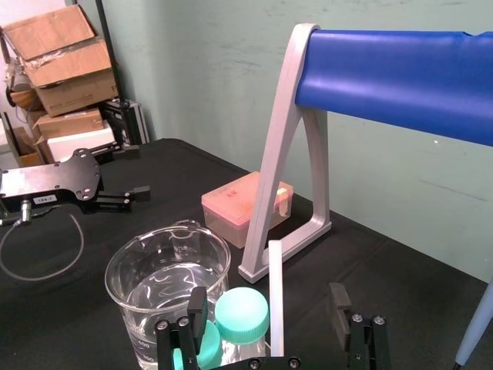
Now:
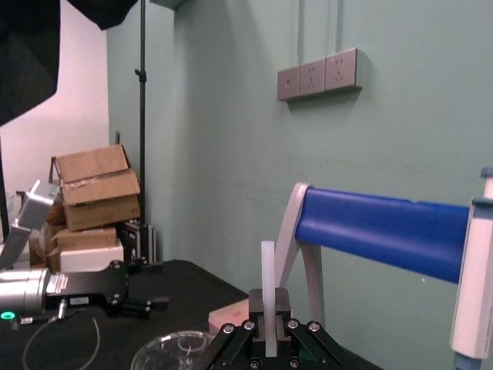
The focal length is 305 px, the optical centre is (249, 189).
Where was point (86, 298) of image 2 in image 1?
[53, 196]
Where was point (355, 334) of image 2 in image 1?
[355, 198]
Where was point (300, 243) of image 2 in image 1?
[301, 110]
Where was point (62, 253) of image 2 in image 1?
[49, 141]
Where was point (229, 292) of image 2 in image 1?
[224, 169]
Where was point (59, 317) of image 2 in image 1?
[24, 219]
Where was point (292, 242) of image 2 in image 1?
[291, 109]
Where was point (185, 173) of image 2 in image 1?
[161, 36]
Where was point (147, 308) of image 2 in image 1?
[126, 200]
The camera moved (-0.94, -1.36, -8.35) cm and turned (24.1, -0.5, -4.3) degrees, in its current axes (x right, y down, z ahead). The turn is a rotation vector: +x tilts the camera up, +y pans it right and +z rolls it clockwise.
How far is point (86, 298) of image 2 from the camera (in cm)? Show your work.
Match in image 1: (53, 196)
Lens distortion: small
With the camera's turn undone = (53, 196) rotated by (-24.1, 0.5, 4.3) degrees = (33, 316)
Parallax in x = 33 - 86 = -53 px
Pixels from centre = 33 - 249 = -216 px
Depth = (focal length · move right - pixels from centre · move ahead) / parallax = (305 · (-0.94) - (-216) · (-8.35)) / (-53) = (-286.7 - 1803.6) / (-53) = -2090.3 / (-53) = 39.4 cm
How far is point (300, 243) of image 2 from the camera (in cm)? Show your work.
Match in image 1: (301, 110)
Lens distortion: small
With the camera's turn undone = (301, 110) rotated by (-24.1, 0.5, 4.3) degrees = (304, 245)
Parallax in x = 304 - 300 = 4 px, too small to triangulate
Estimated depth ≈ 40.0 cm
